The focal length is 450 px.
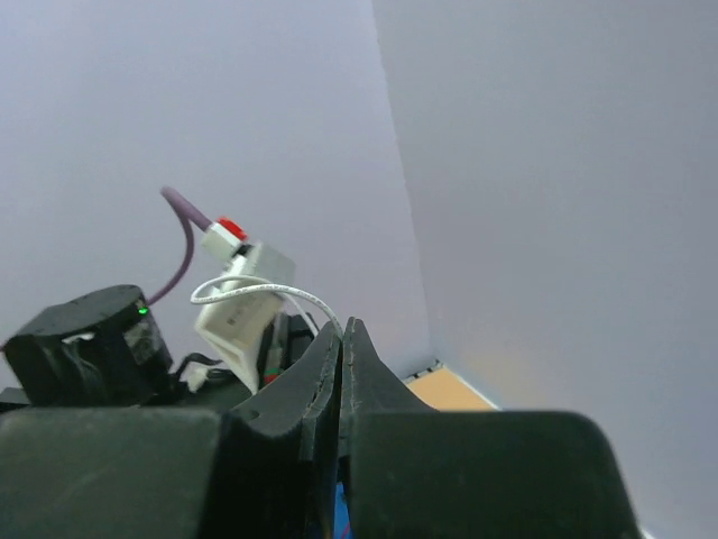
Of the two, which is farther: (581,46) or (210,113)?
(210,113)

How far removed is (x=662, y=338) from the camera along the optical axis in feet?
1.292

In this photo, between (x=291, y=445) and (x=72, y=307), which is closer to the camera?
(x=291, y=445)

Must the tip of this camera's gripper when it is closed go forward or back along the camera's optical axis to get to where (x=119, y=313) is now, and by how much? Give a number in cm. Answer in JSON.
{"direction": "forward", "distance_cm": 8.3}

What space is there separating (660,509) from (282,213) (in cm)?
59.5

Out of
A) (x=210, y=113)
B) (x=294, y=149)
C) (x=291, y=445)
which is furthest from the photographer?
(x=294, y=149)

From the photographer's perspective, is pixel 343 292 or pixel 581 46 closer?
pixel 581 46

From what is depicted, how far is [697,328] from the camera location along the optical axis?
1.184ft

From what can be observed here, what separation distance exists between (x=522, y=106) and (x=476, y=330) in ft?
1.163

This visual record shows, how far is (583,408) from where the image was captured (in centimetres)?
51.9

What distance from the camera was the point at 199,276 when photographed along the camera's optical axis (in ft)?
2.162

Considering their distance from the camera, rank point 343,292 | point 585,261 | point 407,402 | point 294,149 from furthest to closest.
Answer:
1. point 343,292
2. point 294,149
3. point 585,261
4. point 407,402

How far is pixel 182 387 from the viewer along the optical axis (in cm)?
26.9

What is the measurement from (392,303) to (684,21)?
58.0 centimetres

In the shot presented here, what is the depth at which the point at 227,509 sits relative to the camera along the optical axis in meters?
0.033

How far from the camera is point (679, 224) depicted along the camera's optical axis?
347mm

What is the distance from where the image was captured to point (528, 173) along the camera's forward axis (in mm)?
481

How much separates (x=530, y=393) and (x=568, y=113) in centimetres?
37.7

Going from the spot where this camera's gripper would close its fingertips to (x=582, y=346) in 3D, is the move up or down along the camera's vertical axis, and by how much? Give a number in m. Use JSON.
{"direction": "down", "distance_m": 0.063}

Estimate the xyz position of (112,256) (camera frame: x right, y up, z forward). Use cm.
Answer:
(-34.3, 2.2, 60.8)

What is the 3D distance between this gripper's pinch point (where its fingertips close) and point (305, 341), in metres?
0.123

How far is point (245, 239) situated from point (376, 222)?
0.519 metres

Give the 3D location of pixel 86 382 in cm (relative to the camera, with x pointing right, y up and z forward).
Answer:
(-14.2, -5.7, 22.7)

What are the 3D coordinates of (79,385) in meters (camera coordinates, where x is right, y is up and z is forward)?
(-0.146, -0.059, 0.228)

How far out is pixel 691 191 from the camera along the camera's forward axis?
13.00 inches

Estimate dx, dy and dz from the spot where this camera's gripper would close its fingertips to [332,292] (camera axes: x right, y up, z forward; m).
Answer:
(-0.043, -0.014, 0.605)

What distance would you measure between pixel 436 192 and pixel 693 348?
394 mm
